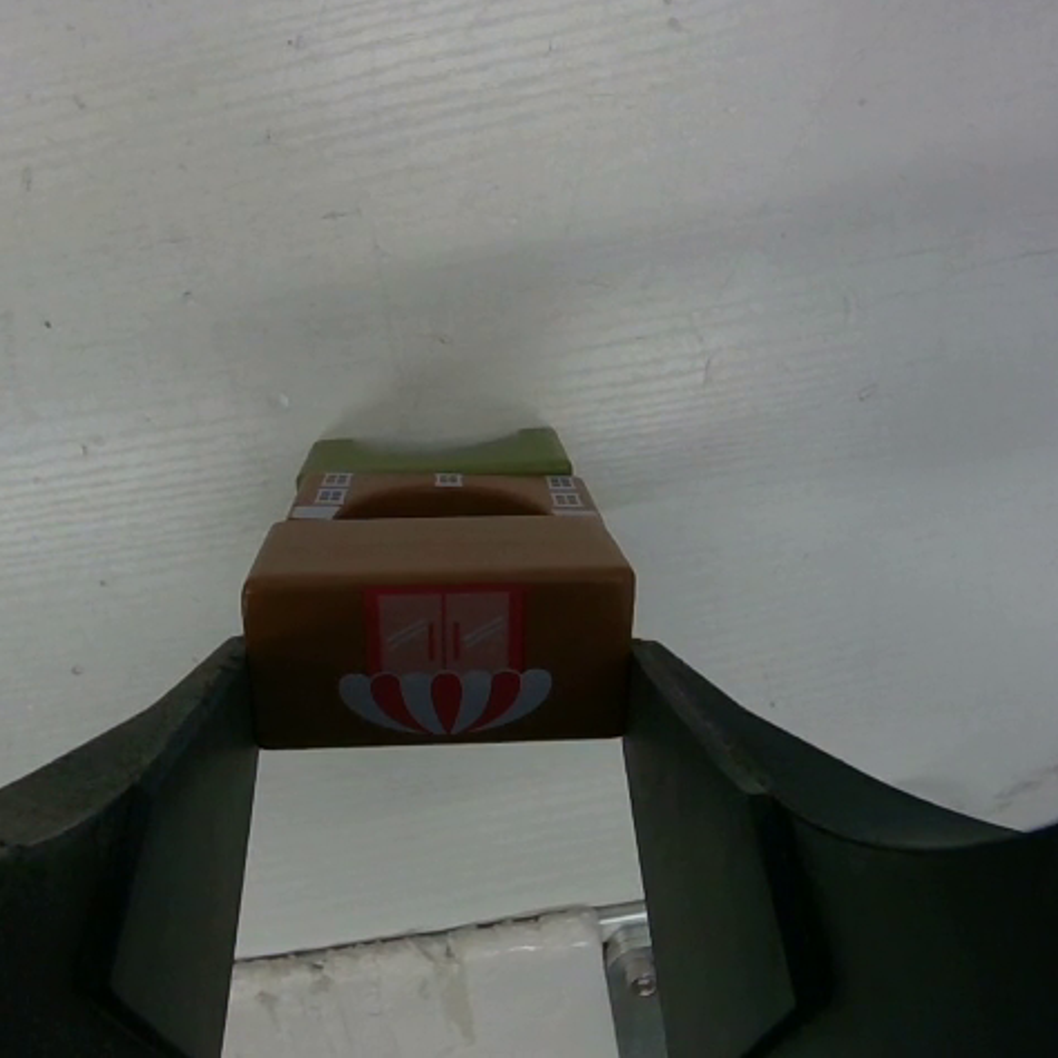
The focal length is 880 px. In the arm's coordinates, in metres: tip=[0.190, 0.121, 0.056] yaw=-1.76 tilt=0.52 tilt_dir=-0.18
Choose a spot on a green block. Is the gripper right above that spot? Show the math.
Green block: at (534, 449)
Spot straight below the gripper: (451, 641)
Offset right in the image ≈ 0.018 m
Offset up in the image ≈ 0.017 m
Image right, in the arm's axes = (cos(yaw), sin(yaw)) = (cos(-1.76), sin(-1.76)) = (-0.188, -0.982)
Image up, in the arm's axes = (-sin(yaw), cos(yaw)) = (0.982, -0.188)
Move = offset right × image right + offset up × image up = 0.018 × (-0.188, -0.982) + 0.017 × (0.982, -0.188) = (0.013, -0.021) m
Goal = tip + move = (0.190, 0.121) + (0.013, -0.021) = (0.203, 0.100) m
Length of the move = √(0.013² + (-0.021)²) = 0.025 m
Lined up (within 0.02 m)? 0.025 ≥ 0.02, so no
